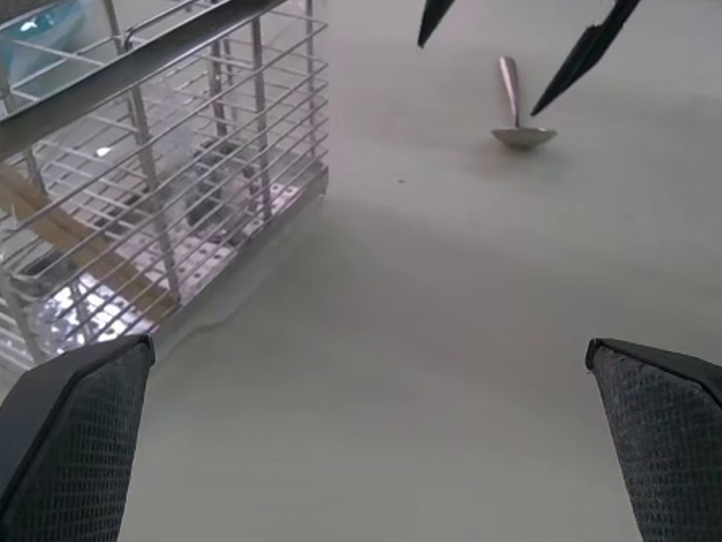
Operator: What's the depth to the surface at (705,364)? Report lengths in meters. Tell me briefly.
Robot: The surface at (705,364) lies at roughly 0.08 meters from the camera.
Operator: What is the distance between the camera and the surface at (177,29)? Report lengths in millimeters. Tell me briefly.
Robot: The z-distance from the camera to the surface at (177,29) is 222 millimeters.
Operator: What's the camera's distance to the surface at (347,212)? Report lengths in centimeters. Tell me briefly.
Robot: Along the camera's viewing axis, the surface at (347,212) is 37 centimeters out.
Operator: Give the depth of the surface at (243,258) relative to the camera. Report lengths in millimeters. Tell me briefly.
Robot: From the viewpoint of this photo, the surface at (243,258) is 324 millimeters away.
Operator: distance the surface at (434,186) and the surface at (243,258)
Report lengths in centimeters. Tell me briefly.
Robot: The straight-line distance between the surface at (434,186) and the surface at (243,258) is 13 centimeters.
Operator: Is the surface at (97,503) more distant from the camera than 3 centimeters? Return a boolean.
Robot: true
